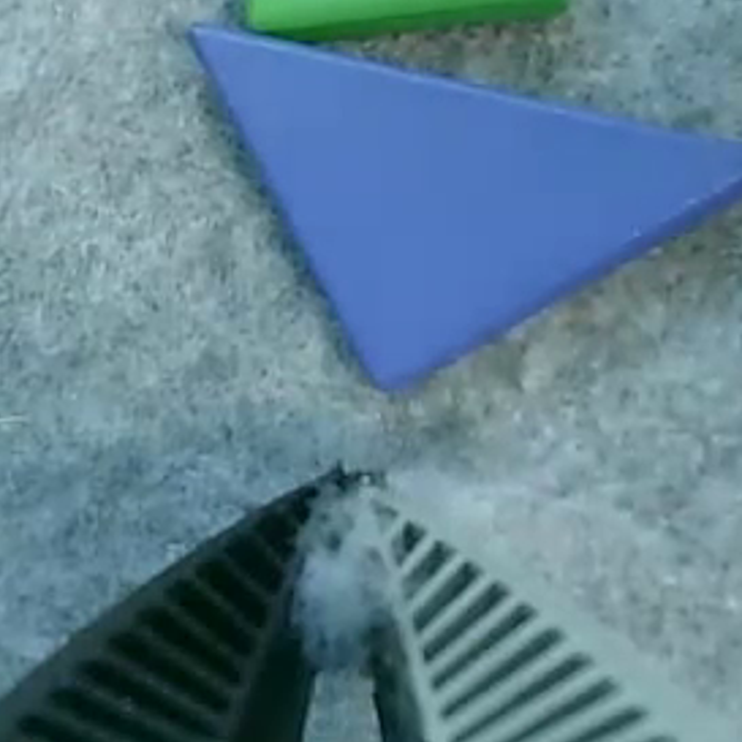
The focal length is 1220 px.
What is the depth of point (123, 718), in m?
0.09
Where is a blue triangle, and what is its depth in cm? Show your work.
Pixel: (449, 207)
Opposite edges: (423, 377), (487, 87)
Span in the image = sqrt((487 - 423)**2 + (377 - 87)**2) = 297 px
Real span ~ 3.1 cm
Depth = focal length * real span / span in the image = 1220 * 3.1 / 297 = 12.7 cm
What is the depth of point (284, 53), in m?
0.13
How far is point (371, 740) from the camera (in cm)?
13.1
